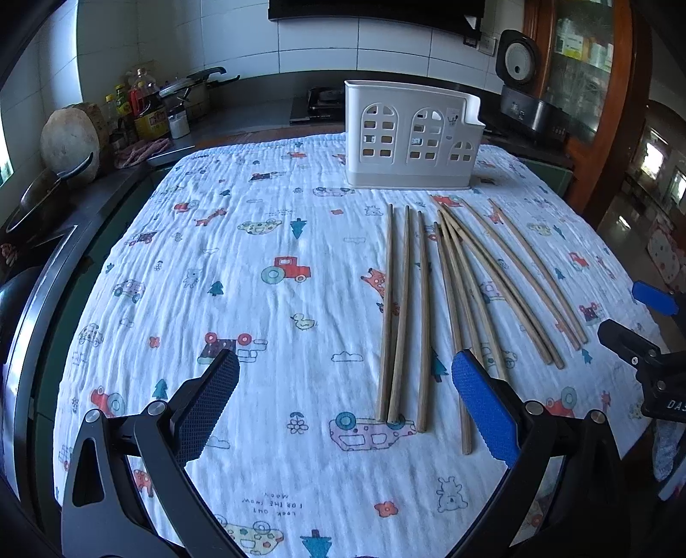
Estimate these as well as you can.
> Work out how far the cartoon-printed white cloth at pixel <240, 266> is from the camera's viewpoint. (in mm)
245 millimeters
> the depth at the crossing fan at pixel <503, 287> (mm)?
224 millimeters
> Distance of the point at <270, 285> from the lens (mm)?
230 millimeters
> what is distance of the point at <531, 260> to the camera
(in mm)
261 millimeters
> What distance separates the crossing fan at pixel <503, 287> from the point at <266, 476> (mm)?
252 millimeters
